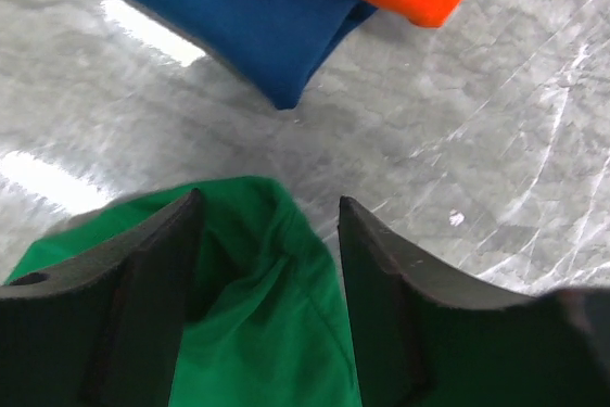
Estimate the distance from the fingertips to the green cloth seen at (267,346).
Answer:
Around 1.9 in to the green cloth seen at (267,346).
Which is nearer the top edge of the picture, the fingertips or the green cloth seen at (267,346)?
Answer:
The fingertips are closer to the top edge than the green cloth seen at (267,346).
